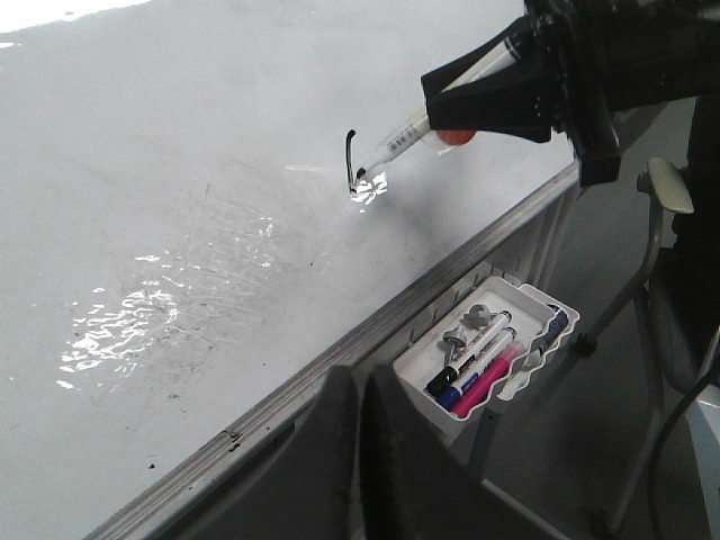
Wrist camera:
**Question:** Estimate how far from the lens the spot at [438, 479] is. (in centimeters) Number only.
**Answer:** 7.2

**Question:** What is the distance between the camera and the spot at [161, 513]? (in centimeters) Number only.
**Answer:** 26.3

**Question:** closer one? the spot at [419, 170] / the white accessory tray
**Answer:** spot at [419, 170]

